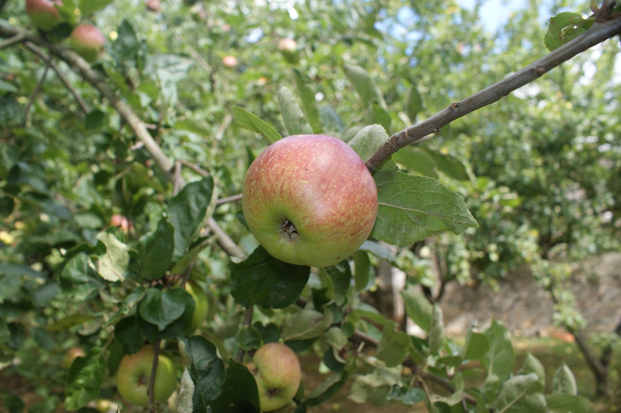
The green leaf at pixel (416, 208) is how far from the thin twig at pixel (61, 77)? 43.6 cm
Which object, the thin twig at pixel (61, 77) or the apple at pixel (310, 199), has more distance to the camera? the thin twig
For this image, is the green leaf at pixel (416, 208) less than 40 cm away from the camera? yes
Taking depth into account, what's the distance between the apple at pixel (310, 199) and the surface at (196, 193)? 14.7 cm
